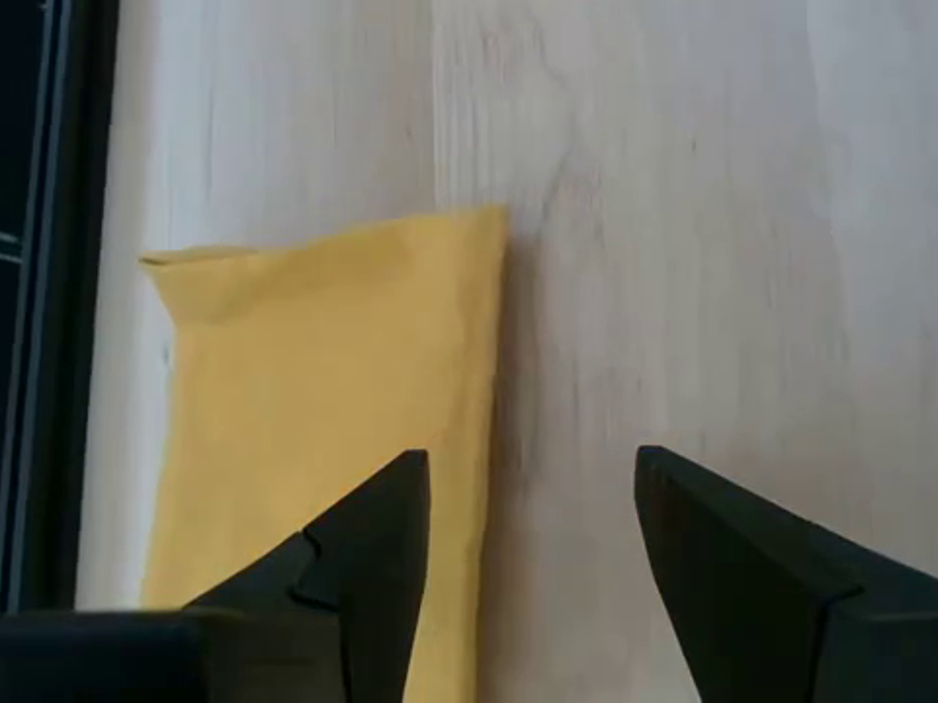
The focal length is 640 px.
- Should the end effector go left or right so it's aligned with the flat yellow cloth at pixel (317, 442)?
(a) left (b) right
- (a) left
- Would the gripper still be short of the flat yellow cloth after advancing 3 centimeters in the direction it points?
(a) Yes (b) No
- (a) Yes
